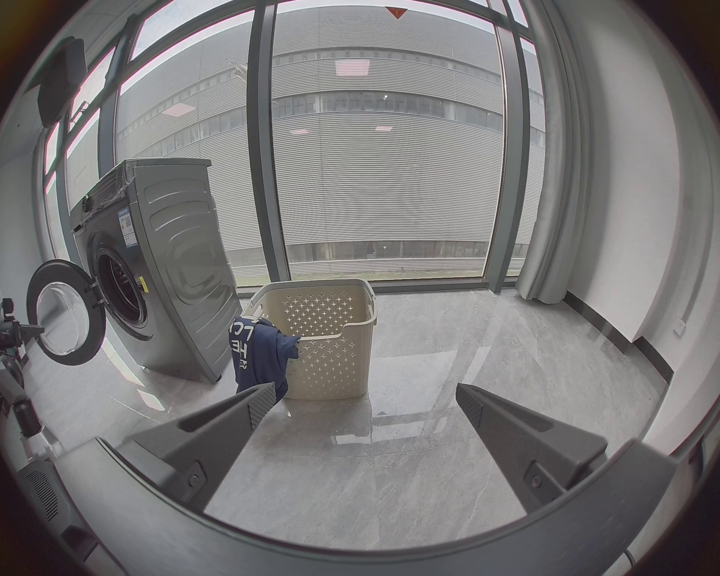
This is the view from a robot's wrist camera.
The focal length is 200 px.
Prompt: Determine whether the spot at column 258, row 281 is positioned farther from the camera than the spot at column 495, row 410.
Response: Yes.

Prompt: What's the depth to the spot at column 322, row 228?
Response: The spot at column 322, row 228 lies at roughly 46.1 inches from the camera.

Prompt: How far into the scene is the spot at column 452, row 294, counting from the camera?
Response: The spot at column 452, row 294 has a depth from the camera of 50.0 inches.

Prompt: please estimate depth for the spot at column 488, row 199
Response: The range from the camera to the spot at column 488, row 199 is 43.8 inches.

Prompt: What distance separates the spot at column 502, row 167 from the camera?
Response: From the viewpoint of this photo, the spot at column 502, row 167 is 39.2 inches away.

